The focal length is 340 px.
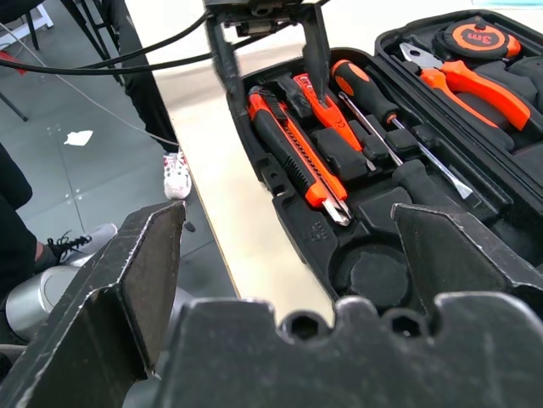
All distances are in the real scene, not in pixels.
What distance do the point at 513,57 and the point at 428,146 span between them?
145 millimetres

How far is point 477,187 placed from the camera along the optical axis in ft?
0.73

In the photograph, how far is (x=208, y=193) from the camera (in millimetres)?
261

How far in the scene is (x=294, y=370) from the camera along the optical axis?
0.04 meters

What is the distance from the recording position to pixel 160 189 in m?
1.24

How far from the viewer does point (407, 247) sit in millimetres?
97

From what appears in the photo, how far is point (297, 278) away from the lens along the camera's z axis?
0.21 meters

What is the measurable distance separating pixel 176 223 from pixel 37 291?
372 millimetres

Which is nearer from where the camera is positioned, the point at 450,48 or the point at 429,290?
the point at 429,290

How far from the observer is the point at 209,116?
12.31 inches

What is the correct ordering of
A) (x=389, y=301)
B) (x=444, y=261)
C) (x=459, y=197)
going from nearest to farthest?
(x=444, y=261) → (x=389, y=301) → (x=459, y=197)

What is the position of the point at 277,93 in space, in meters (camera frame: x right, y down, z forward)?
(0.008, -0.097, 0.306)

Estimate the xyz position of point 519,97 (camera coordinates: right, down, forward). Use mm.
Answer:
(191, -78, 256)

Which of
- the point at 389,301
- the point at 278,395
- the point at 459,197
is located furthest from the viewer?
the point at 459,197

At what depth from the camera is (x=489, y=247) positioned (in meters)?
0.07

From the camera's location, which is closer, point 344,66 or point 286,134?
point 286,134

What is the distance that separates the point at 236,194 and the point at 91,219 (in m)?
1.12

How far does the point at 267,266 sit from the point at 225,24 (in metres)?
0.18

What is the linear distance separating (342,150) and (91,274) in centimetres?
20.8

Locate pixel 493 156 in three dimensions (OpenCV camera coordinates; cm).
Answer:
(15.0, -2.9, 22.4)

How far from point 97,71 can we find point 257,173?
0.689 ft

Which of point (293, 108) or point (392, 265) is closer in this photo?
point (392, 265)

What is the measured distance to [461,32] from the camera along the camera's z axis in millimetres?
313
